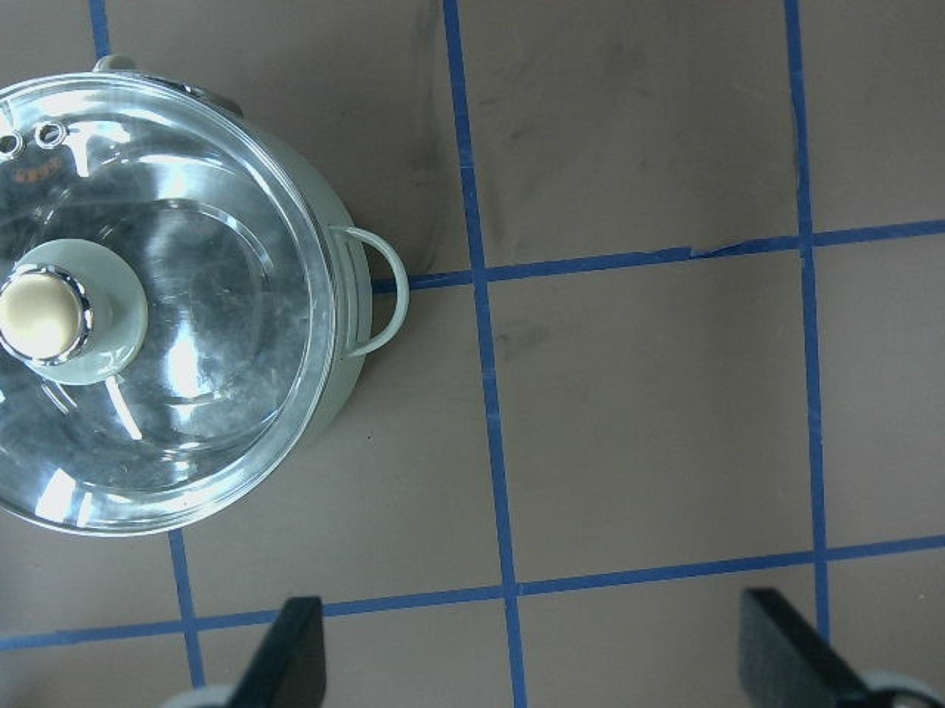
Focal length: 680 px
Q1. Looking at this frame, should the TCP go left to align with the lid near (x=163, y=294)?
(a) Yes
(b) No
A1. a

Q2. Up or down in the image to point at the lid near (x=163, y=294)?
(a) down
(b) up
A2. b

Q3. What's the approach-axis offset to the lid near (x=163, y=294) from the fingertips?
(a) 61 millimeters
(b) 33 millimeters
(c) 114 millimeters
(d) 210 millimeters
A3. d

